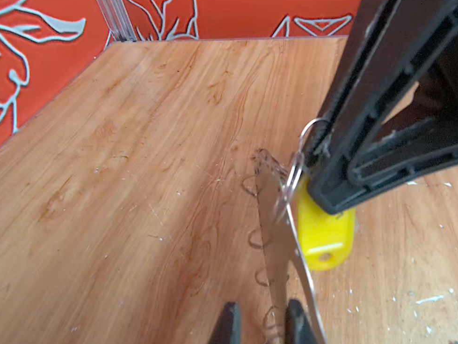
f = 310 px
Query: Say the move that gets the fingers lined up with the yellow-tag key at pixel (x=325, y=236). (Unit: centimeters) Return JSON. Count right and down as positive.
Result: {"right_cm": 2.5, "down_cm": -0.5}
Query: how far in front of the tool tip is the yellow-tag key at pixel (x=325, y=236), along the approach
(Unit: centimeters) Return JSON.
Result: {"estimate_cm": 2.6}
